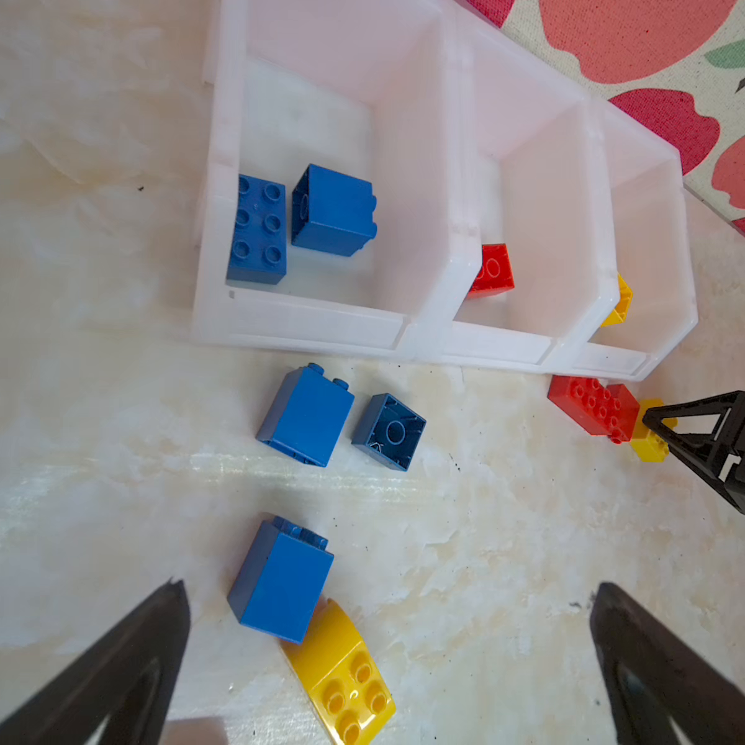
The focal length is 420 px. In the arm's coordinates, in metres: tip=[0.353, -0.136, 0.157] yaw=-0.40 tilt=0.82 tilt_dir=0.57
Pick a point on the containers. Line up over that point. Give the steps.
Containers: pixel (311, 327)
Where the gripper would land: (246, 515)
Error right in the image ≈ 0.018 m
Error up in the image ≈ 0.087 m
Image right, in the arm's axes = (cos(yaw), sin(yaw)) = (cos(-0.40), sin(-0.40)) = (0.921, -0.389)
Image up, in the arm's axes = (-sin(yaw), cos(yaw)) = (0.389, 0.921)
Move = error right × image right + error up × image up = 0.018 × (0.921, -0.389) + 0.087 × (0.389, 0.921) = (0.050, 0.073) m
Goal = tip + move = (0.353, -0.136) + (0.050, 0.073) = (0.403, -0.063) m
Distance to move = √(0.050² + 0.073²) = 0.088 m
Lined up to begin with (within 0.02 m)? 0.088 ≥ 0.02, so no
